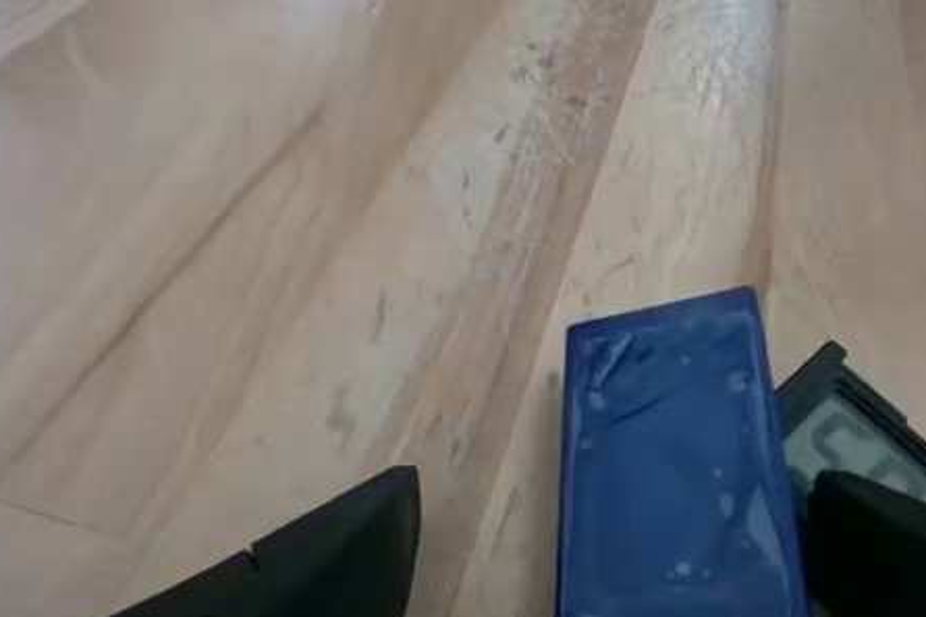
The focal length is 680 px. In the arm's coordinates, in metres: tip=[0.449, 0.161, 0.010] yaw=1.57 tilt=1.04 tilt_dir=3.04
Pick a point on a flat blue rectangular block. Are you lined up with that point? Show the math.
Flat blue rectangular block: at (677, 489)
Spot straight below the gripper: (609, 487)
Gap right in the picture ≈ 0.007 m
Gap up in the picture ≈ -0.006 m
Picture right, in the arm's axes = (cos(yaw), sin(yaw)) = (cos(1.57), sin(1.57)) = (0.001, 1.000)
Picture up, in the arm's axes = (-sin(yaw), cos(yaw)) = (-1.000, 0.001)
Move = gap right × picture right + gap up × picture up = 0.007 × (0.001, 1.000) + (-0.006) × (-1.000, 0.001) = (0.006, 0.007) m
New position = tip + move = (0.449, 0.161) + (0.006, 0.007) = (0.455, 0.168) m
Length of the move = √(0.006² + 0.007²) = 0.009 m
Lined up (within 0.02 m)? 0.009 < 0.02, so yes
